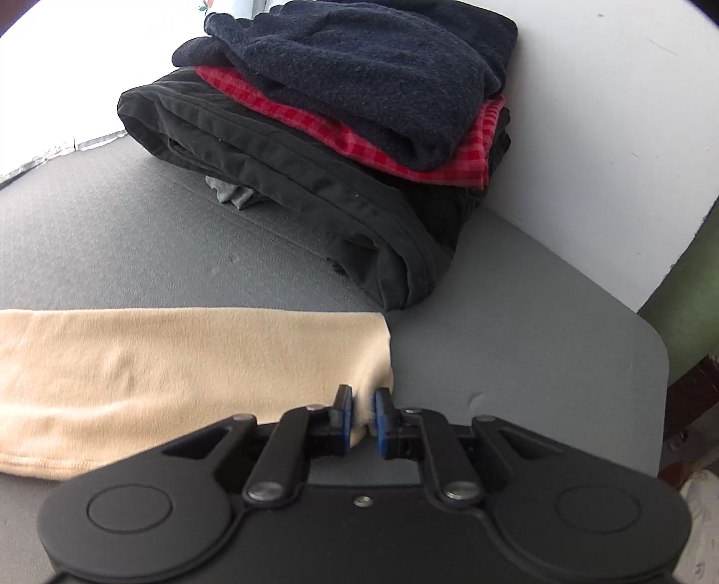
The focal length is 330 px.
<question>Given the spot at [176, 139] and the spot at [373, 117], return the one farther from the camera.
(a) the spot at [373, 117]
(b) the spot at [176, 139]</question>
<answer>b</answer>
<question>Given the spot at [328, 472] and the spot at [337, 81], return the one farther from the camera.
(a) the spot at [328, 472]
(b) the spot at [337, 81]</question>
<answer>b</answer>
<question>Given the spot at [438, 122] and the spot at [549, 77], return the one farther from the camera.
(a) the spot at [549, 77]
(b) the spot at [438, 122]</question>
<answer>a</answer>
<question>In this picture, how far from the camera is the spot at [136, 280]?
(a) 7.5 in
(b) 3.4 in
(c) 2.3 in
(d) 5.1 in</question>
<answer>a</answer>
<question>Now find how far the spot at [136, 280] is from the spot at [328, 472].
(a) 6.9 in
(b) 22.5 in
(c) 10.3 in
(d) 15.2 in</question>
<answer>a</answer>
